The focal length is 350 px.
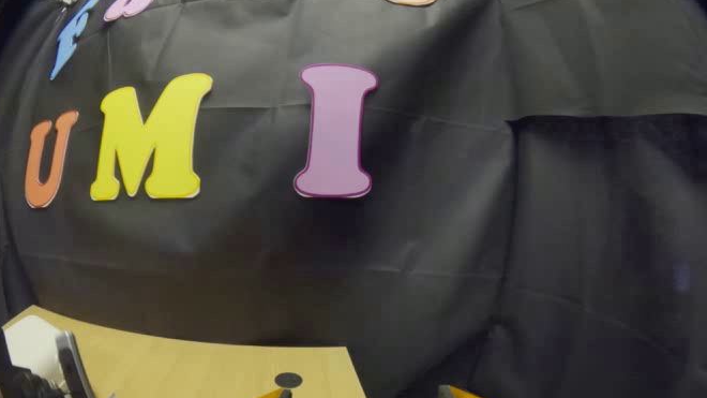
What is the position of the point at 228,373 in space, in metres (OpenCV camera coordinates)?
(-0.251, 0.374, 0.578)

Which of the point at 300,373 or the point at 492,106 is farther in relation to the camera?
the point at 492,106

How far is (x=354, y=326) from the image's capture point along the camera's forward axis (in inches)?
30.16

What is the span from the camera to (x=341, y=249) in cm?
76.6

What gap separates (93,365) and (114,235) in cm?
35.0

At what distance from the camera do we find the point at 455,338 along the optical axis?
81.6 centimetres

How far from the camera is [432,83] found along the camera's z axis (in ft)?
2.735

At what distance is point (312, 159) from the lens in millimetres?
749

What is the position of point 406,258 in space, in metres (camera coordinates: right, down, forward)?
(0.124, 0.151, 0.798)

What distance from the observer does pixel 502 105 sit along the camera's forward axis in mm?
888

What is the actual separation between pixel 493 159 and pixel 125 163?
2.954ft

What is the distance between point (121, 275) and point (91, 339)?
0.680 feet

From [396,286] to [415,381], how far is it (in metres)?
0.307

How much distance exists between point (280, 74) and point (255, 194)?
0.318 meters

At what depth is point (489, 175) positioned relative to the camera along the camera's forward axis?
2.792ft

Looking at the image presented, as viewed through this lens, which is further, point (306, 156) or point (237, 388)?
point (306, 156)

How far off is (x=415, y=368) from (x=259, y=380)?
421mm

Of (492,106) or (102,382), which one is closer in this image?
(102,382)

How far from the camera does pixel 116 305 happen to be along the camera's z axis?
0.697 m

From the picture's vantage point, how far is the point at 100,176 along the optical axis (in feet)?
2.334

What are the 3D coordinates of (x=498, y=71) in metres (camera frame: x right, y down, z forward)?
(0.402, -0.438, 0.897)
